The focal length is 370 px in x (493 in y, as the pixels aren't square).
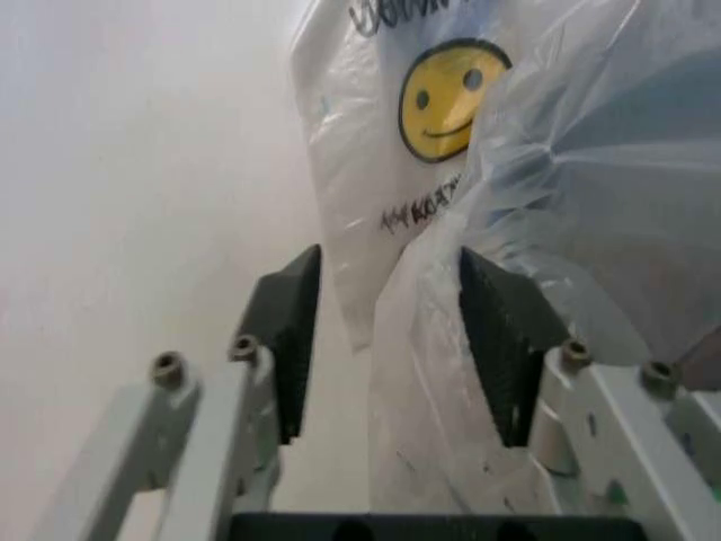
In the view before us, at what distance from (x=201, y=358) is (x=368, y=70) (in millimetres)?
282

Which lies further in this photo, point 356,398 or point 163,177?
point 356,398

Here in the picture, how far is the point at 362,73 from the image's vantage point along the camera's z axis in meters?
0.347

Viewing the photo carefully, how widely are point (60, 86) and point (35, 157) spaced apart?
2.04 inches

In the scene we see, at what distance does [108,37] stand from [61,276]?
0.170m

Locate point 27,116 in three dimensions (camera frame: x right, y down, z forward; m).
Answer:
(-0.280, -0.100, 0.303)

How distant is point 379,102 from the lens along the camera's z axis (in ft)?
1.168

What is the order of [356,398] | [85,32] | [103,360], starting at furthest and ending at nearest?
[356,398] → [103,360] → [85,32]

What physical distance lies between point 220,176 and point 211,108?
47mm

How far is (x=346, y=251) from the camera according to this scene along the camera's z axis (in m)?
0.394

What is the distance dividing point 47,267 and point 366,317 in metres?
0.312

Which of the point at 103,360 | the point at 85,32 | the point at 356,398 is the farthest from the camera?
the point at 356,398

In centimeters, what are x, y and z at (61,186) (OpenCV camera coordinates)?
(-26.7, -5.9, 32.1)

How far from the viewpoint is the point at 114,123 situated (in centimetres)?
31.9

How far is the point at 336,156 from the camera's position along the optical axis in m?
0.365

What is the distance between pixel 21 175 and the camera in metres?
0.312

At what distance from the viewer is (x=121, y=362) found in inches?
14.61

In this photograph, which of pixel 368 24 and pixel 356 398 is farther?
pixel 356 398

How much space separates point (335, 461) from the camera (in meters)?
0.466

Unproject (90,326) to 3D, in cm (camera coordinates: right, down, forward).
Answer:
(-26.6, 3.8, 35.5)

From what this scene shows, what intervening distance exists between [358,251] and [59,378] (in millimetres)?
317

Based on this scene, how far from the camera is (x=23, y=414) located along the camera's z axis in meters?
0.361
